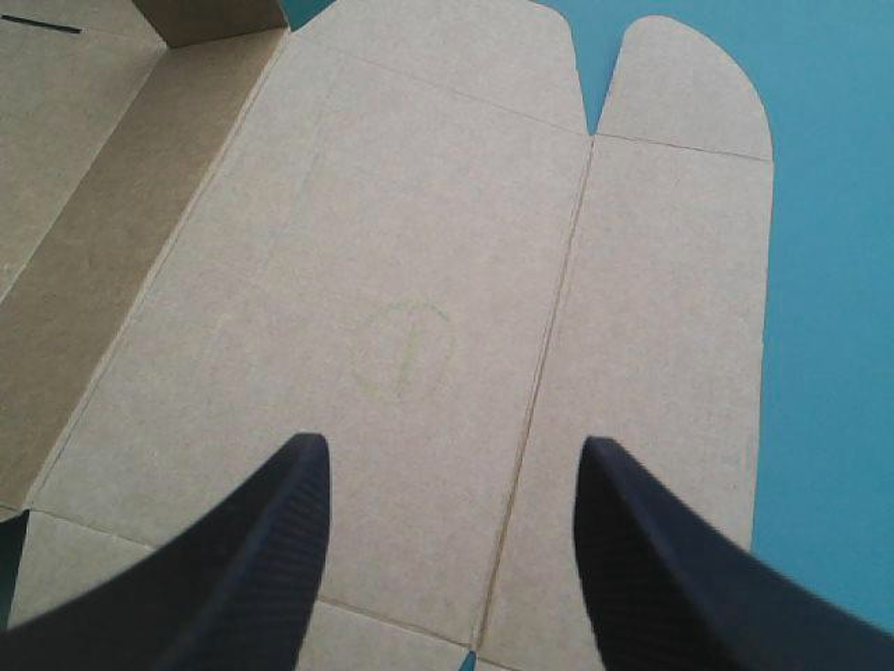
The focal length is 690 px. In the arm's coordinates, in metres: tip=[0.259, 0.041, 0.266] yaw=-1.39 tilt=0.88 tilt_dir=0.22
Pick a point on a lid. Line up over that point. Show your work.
Lid: at (379, 294)
Spot straight below the gripper: (461, 607)
Error right in the image: about -0.043 m
Error up in the image: about 0.144 m
Image right, in the arm's axes = (cos(yaw), sin(yaw)) = (cos(-1.39), sin(-1.39)) = (0.180, -0.984)
Image up, in the arm's axes = (-sin(yaw), cos(yaw)) = (0.984, 0.180)
Move = error right * image right + error up * image up = -0.043 * (0.180, -0.984) + 0.144 * (0.984, 0.180) = (0.134, 0.068) m
Target = tip + move = (0.259, 0.041) + (0.134, 0.068) = (0.393, 0.109) m
Length of the move = sqrt(0.134^2 + 0.068^2) = 0.150 m
Lined up already (within 0.02 m)? 0.150 >= 0.02, so no
